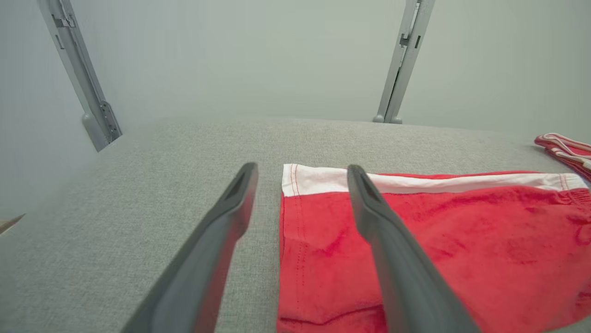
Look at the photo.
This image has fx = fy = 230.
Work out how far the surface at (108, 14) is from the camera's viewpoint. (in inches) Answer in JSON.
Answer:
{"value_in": 24.6}
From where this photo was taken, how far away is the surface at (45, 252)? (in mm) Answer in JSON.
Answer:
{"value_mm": 196}
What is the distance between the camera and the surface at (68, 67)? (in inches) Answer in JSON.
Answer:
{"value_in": 23.6}
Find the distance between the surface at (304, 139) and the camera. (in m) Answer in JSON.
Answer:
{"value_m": 0.366}
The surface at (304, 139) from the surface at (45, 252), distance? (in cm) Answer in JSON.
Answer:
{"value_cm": 32.2}
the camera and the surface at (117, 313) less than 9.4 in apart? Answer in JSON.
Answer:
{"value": true}
